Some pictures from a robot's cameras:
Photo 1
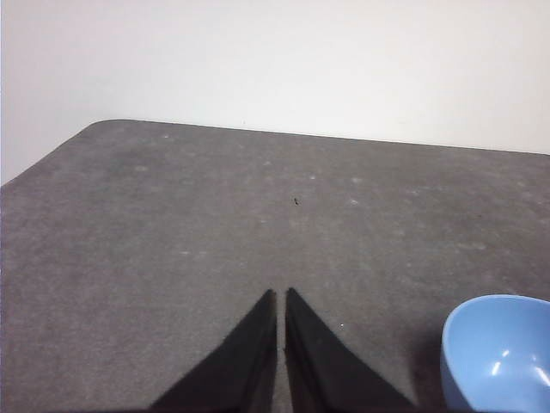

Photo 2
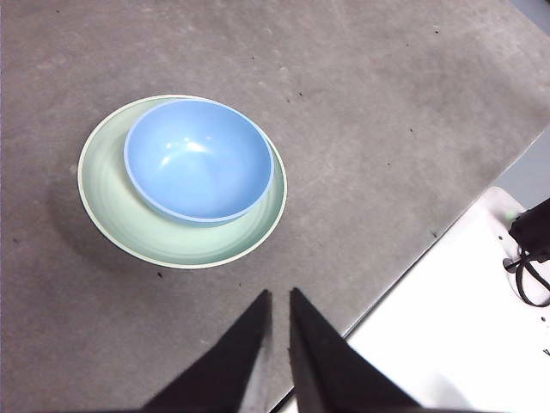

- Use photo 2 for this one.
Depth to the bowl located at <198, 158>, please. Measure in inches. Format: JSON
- {"value_in": 16.6}
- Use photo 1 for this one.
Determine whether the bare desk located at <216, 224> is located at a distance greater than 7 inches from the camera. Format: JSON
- {"value": true}
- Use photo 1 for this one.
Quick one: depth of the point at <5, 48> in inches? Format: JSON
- {"value_in": 25.3}
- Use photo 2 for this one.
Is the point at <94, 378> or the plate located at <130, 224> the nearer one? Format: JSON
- {"value": "point at <94, 378>"}
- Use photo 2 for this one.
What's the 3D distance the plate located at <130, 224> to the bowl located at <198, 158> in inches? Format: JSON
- {"value_in": 4.0}
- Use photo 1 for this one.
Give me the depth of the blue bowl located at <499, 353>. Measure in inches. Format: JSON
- {"value_in": 10.6}
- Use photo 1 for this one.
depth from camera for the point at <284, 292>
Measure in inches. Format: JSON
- {"value_in": 13.2}
